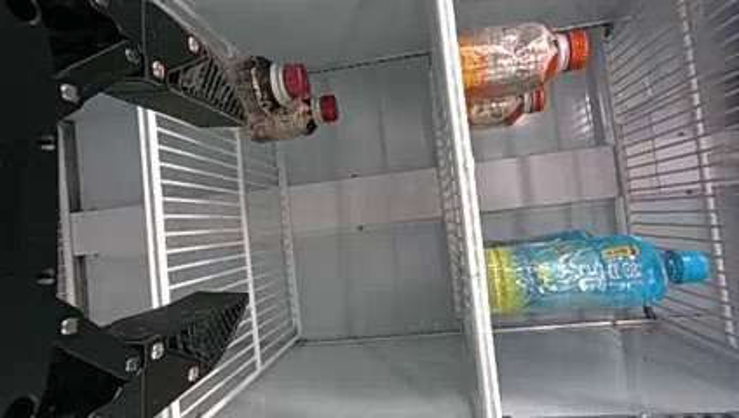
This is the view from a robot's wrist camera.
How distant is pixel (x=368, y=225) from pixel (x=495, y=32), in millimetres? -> 378
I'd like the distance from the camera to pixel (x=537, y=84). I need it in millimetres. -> 369
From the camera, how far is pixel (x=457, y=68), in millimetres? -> 308
